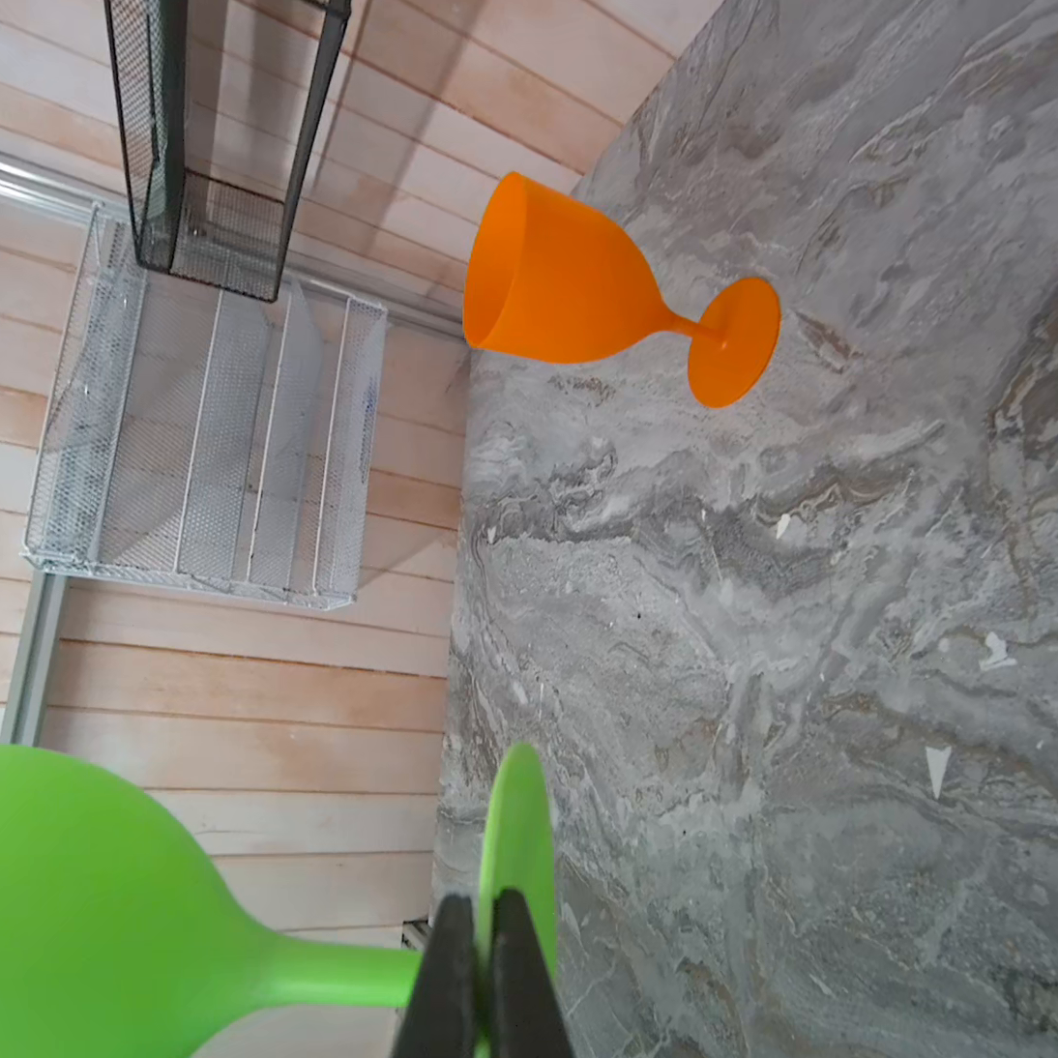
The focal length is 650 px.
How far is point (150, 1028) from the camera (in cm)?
11.0
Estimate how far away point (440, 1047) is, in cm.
6.6
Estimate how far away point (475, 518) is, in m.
0.766
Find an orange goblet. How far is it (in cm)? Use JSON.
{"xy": [565, 300], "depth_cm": 32.8}
